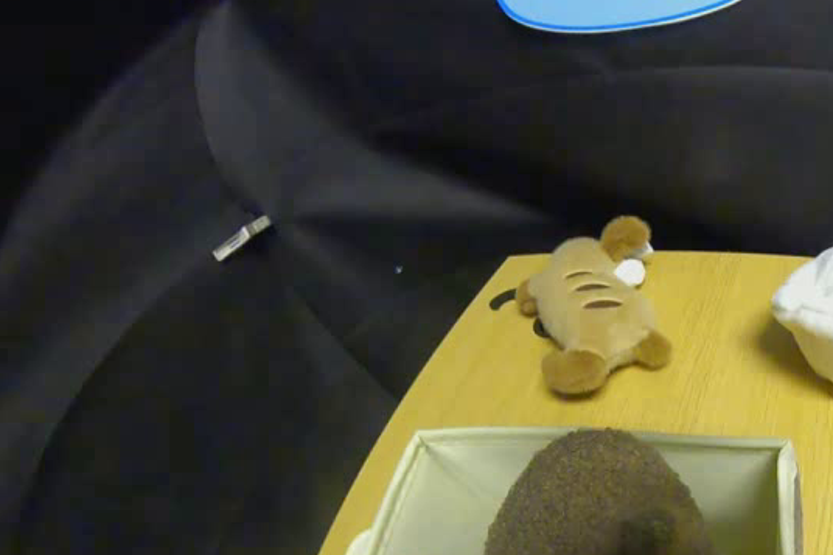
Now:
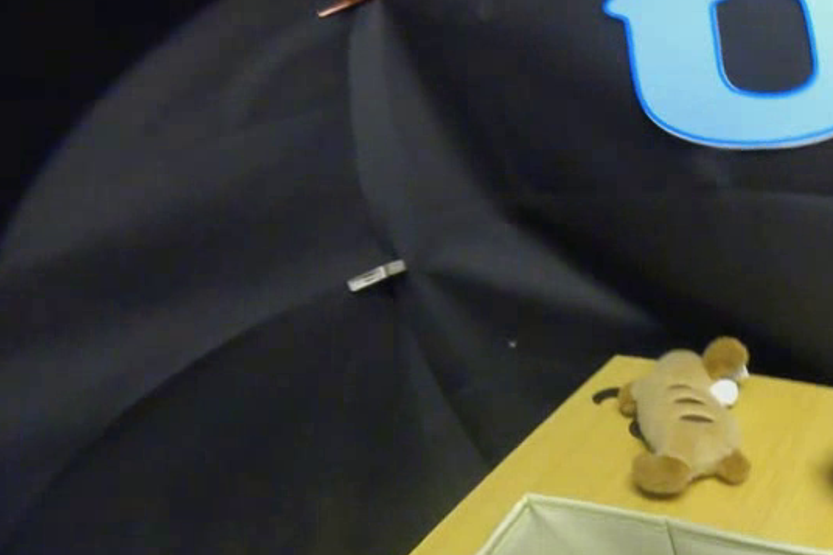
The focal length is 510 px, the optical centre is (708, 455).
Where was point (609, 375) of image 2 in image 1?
[503, 278]
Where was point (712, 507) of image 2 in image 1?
[637, 399]
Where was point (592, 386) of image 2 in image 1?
[487, 293]
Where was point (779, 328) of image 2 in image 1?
[684, 206]
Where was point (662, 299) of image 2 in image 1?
[554, 195]
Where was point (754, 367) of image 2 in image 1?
[659, 243]
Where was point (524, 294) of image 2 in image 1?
[401, 217]
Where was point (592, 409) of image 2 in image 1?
[491, 317]
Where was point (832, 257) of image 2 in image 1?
[728, 125]
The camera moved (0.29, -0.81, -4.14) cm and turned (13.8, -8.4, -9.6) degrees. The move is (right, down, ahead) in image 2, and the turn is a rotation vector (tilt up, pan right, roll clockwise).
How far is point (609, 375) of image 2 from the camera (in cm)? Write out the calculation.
Same point in image 1: (503, 278)
Lens distortion: too large to triangulate
Estimated depth ~ 74.2 cm
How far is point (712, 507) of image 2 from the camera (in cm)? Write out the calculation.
Same point in image 1: (637, 399)
Lens distortion: too large to triangulate
Estimated depth ~ 50.5 cm
